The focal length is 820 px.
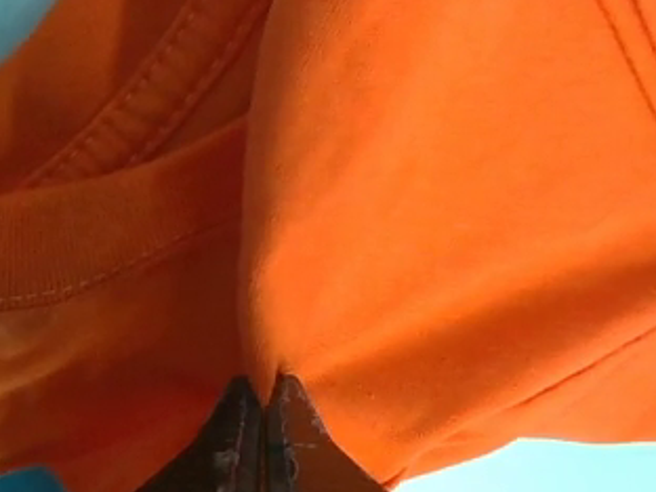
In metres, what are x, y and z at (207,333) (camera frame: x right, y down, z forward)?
(-0.023, 0.017, 0.155)

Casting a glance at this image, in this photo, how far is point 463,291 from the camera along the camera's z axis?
0.17 metres

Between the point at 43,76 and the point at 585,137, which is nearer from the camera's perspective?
the point at 43,76

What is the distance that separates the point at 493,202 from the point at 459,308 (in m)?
0.02

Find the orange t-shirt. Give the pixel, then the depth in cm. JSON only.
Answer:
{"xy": [476, 165], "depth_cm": 15.3}

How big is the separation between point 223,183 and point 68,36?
35mm

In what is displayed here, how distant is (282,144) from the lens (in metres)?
0.13

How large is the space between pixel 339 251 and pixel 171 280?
0.03m

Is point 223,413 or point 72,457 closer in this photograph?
point 223,413

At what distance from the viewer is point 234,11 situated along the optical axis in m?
0.13

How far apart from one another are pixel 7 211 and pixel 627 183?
4.56 inches

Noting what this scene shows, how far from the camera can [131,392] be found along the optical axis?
0.513 ft

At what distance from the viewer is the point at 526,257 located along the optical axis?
16.6 centimetres

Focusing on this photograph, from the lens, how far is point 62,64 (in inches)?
5.09

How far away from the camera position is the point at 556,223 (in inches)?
6.48

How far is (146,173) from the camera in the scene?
13.6 cm

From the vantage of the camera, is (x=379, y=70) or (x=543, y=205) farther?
(x=543, y=205)

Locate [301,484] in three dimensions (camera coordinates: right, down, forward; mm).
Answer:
(-3, 27, 93)
